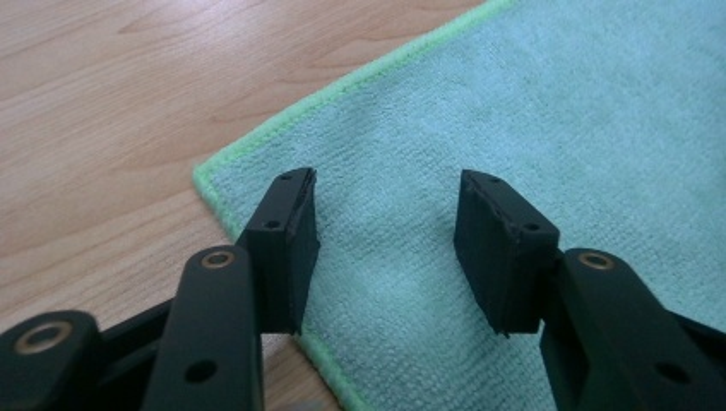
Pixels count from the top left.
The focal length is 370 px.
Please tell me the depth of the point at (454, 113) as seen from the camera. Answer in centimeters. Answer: 11.9 cm, roughly.
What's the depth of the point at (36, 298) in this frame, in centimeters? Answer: The depth is 10.0 cm.
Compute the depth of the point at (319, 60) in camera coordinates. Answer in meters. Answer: I'd estimate 0.137 m.
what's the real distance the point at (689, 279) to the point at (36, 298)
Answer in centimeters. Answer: Best guess: 17.5 cm.
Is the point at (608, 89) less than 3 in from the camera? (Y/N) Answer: N
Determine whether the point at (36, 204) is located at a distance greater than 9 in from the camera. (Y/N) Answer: N
